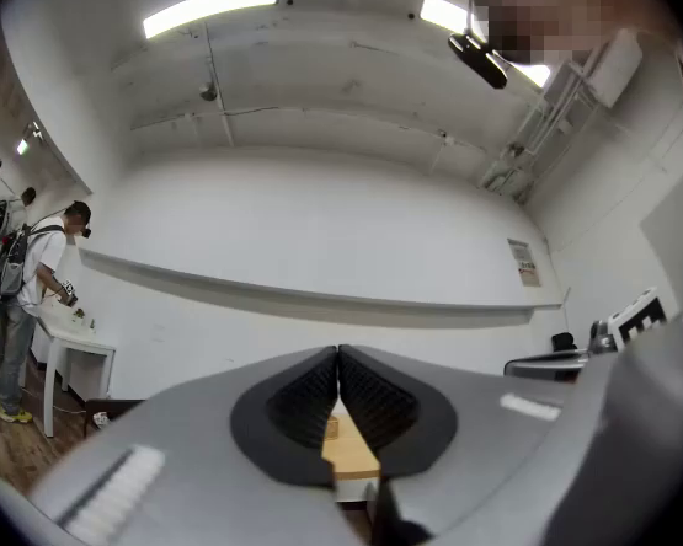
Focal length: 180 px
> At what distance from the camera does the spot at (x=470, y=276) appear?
Roughly 133.8 cm.
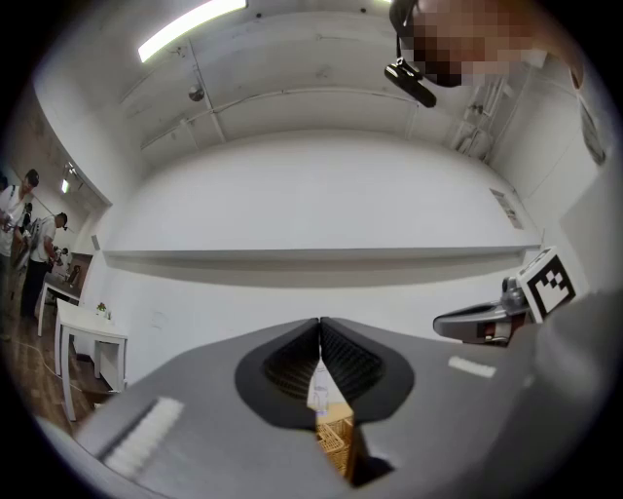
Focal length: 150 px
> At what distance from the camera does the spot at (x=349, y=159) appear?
Roughly 106.6 cm.
